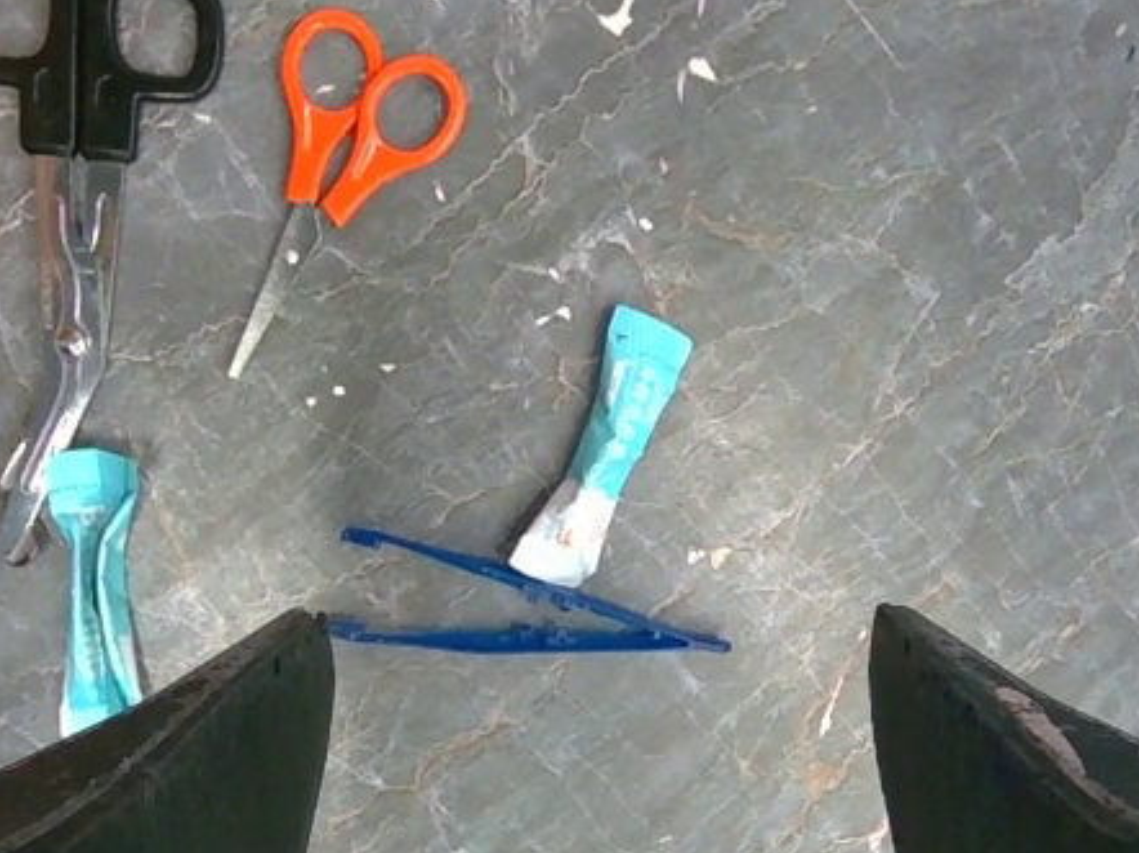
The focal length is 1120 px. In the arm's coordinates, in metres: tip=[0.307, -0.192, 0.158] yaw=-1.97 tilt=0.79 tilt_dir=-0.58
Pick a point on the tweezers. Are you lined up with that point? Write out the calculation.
Tweezers: pixel (526, 635)
Where the gripper would land, going straight down: (497, 503)
Offset right in the image ≈ 0.007 m
Offset up in the image ≈ -0.035 m
Image right, in the arm's axes = (cos(yaw), sin(yaw)) = (cos(-1.97), sin(-1.97)) = (-0.389, -0.921)
Image up, in the arm's axes = (-sin(yaw), cos(yaw)) = (0.921, -0.389)
Move = offset right × image right + offset up × image up = 0.007 × (-0.389, -0.921) + (-0.035) × (0.921, -0.389) = (-0.035, 0.007) m
Goal = tip + move = (0.307, -0.192) + (-0.035, 0.007) = (0.272, -0.185) m
Length of the move = √((-0.035)² + 0.007²) = 0.036 m
Lined up (within 0.02 m)? 0.036 ≥ 0.02, so no
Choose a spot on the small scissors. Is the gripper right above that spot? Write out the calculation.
Small scissors: pixel (323, 124)
Where the gripper would land, going straight down: (497, 503)
Offset right in the image ≈ -0.042 m
Offset up in the image ≈ 0.094 m
Image right, in the arm's axes = (cos(yaw), sin(yaw)) = (cos(-1.97), sin(-1.97)) = (-0.389, -0.921)
Image up, in the arm's axes = (-sin(yaw), cos(yaw)) = (0.921, -0.389)
Move = offset right × image right + offset up × image up = -0.042 × (-0.389, -0.921) + 0.094 × (0.921, -0.389) = (0.103, 0.002) m
Goal = tip + move = (0.307, -0.192) + (0.103, 0.002) = (0.410, -0.190) m
Length of the move = √(0.103² + 0.002²) = 0.103 m
Lined up (within 0.02 m)? 0.103 ≥ 0.02, so no
